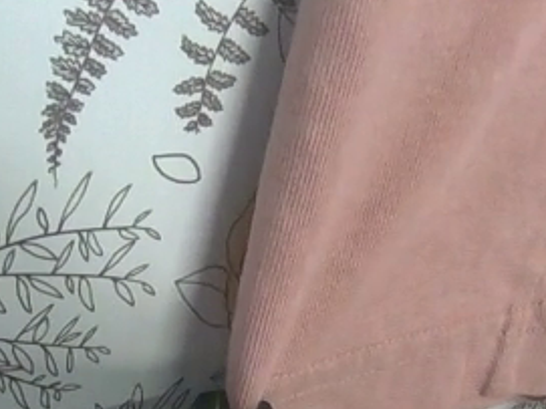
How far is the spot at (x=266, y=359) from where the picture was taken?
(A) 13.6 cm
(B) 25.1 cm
(A) 13.6 cm
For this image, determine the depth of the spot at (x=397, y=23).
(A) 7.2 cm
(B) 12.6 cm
(B) 12.6 cm
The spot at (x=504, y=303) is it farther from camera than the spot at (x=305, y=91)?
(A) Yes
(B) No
(A) Yes
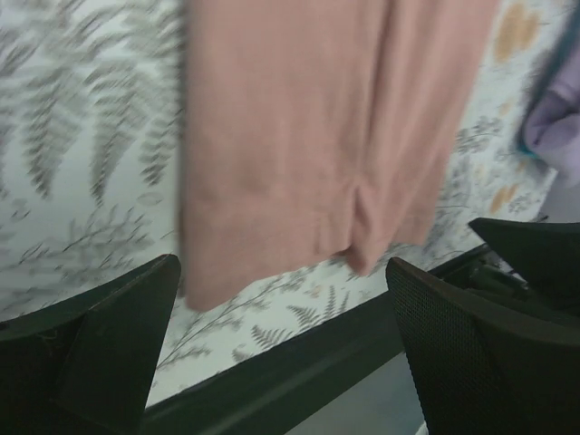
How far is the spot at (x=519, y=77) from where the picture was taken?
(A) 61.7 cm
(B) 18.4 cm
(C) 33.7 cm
(C) 33.7 cm
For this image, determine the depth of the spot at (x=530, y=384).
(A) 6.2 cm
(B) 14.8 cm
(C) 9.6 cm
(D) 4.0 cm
(A) 6.2 cm
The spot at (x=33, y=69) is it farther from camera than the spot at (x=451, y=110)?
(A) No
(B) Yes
(A) No
